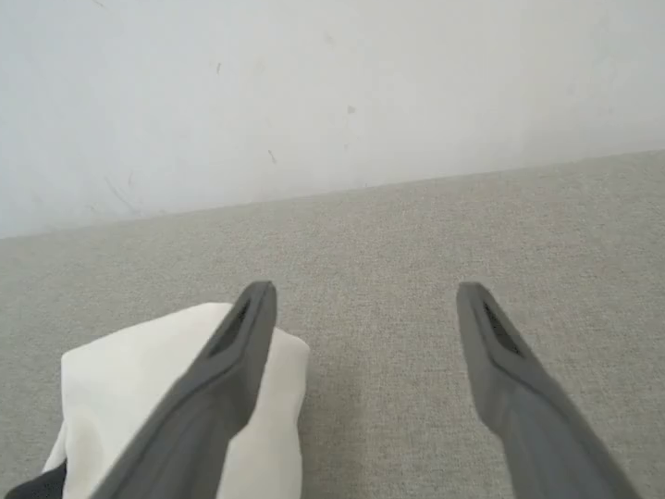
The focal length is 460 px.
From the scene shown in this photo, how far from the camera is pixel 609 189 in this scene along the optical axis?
1.250 feet

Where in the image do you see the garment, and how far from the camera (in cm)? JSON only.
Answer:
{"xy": [114, 396], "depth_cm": 22.1}

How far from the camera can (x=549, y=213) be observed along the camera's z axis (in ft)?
1.212

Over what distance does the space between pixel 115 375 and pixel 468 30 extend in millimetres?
486

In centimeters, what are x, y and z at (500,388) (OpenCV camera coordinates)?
(3.0, 2.5, 7.9)

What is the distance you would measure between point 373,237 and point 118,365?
0.738 feet

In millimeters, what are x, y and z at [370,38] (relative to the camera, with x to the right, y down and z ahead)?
(44, -246, 525)

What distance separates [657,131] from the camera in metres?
0.535

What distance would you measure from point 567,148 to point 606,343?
1.286ft

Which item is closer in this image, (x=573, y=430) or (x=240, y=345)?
(x=573, y=430)

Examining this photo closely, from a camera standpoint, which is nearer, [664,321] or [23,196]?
[664,321]

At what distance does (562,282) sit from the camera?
0.299m

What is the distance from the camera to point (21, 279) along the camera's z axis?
0.490 meters

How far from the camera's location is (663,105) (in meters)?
0.514

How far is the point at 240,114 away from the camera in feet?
2.011

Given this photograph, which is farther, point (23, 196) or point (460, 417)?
point (23, 196)

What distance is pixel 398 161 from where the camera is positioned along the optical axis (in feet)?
2.038

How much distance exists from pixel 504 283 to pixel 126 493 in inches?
11.32
